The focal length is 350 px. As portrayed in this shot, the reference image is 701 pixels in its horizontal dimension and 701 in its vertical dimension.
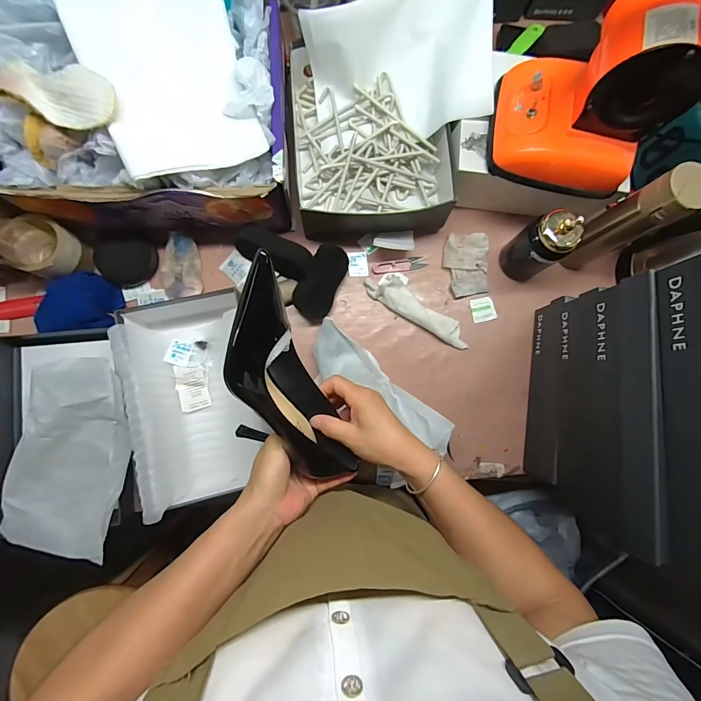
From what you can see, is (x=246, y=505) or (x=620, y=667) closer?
(x=620, y=667)

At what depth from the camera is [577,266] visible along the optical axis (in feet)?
2.095

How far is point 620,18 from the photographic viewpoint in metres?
0.410

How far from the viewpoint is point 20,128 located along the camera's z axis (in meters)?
0.468

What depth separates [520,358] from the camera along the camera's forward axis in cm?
64.0

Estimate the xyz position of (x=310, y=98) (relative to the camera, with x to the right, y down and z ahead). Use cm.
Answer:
(-7.1, -47.5, 66.6)

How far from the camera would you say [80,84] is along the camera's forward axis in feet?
1.449

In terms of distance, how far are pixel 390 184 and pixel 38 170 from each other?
51.5 cm

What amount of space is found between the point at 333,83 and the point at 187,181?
33.1 centimetres

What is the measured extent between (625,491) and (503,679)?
10.82 inches

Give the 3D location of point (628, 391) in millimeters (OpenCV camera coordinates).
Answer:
(306, 45, 370)

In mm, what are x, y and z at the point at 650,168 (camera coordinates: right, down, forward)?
(560, -338, 626)

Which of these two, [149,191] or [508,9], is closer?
[149,191]

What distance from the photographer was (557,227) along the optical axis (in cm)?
51.7

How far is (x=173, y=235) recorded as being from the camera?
0.605 meters

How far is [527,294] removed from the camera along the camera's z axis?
25.74 inches

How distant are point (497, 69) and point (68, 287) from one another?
2.604 ft

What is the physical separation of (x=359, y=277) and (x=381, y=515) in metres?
0.412

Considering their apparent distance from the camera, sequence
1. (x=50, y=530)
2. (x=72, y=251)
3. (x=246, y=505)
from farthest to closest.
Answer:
(x=72, y=251) → (x=50, y=530) → (x=246, y=505)

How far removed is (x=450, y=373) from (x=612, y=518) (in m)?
0.308

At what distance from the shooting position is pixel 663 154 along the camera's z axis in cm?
59.9

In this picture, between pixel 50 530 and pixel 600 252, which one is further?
pixel 600 252

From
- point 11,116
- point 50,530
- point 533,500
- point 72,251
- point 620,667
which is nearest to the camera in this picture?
point 620,667
